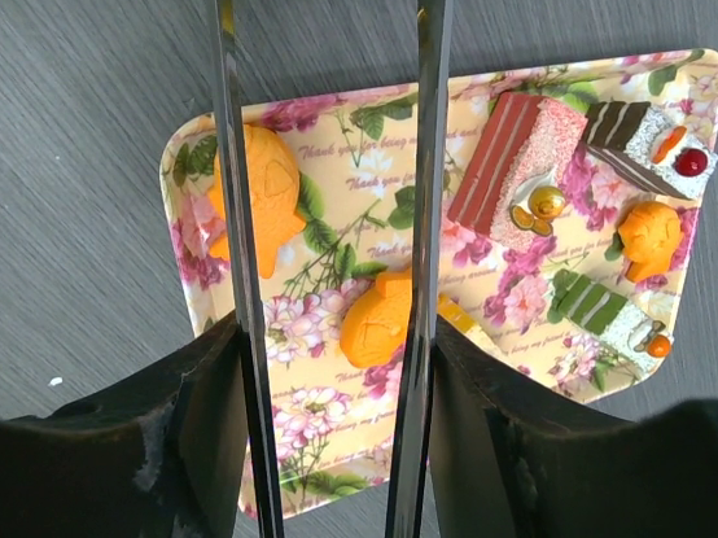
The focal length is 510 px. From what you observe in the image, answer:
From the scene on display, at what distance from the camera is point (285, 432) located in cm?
26.6

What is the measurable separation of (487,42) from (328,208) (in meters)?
0.104

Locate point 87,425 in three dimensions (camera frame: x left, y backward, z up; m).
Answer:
(0.032, -0.060, -0.019)

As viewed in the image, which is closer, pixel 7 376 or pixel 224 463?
pixel 224 463

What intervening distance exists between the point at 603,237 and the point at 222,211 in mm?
221

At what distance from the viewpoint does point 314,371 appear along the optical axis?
257 mm

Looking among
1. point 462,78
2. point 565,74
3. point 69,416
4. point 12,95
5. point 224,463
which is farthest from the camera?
point 565,74

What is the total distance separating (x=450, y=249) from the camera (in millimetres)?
258

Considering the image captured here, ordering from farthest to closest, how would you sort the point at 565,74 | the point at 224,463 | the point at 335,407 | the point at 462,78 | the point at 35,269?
the point at 335,407 → the point at 565,74 → the point at 462,78 → the point at 35,269 → the point at 224,463

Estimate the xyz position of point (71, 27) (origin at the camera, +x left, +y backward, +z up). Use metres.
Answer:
(0.098, -0.167, 0.082)

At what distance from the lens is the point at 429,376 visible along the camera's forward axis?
11.8cm

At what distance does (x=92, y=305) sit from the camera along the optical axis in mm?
206

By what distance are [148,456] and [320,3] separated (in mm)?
182

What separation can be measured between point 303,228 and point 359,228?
27mm

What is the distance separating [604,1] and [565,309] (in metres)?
0.163

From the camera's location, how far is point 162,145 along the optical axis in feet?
0.632

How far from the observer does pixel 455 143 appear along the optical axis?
23.7cm

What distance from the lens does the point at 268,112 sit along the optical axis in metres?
0.188

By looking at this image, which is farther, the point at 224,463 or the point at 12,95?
the point at 12,95

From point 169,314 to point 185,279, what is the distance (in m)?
0.030

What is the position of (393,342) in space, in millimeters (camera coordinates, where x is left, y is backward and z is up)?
(-16, -247, -36)

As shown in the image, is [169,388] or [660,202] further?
[660,202]

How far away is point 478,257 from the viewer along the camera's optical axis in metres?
0.267
